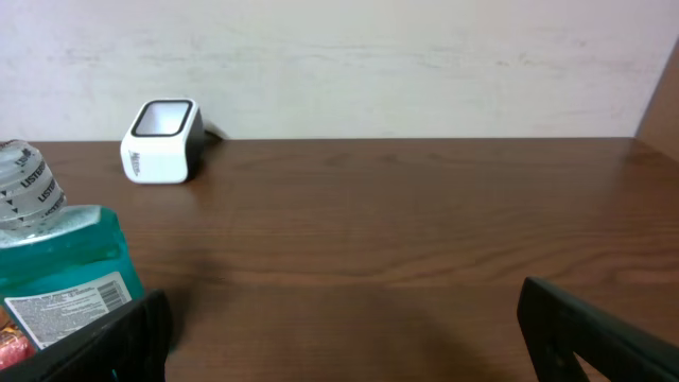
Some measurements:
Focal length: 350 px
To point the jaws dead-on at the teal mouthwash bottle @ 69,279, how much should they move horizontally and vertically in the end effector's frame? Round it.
0.15 m left / 0.05 m down

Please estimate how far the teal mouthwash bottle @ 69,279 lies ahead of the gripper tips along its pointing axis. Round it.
0.08 m

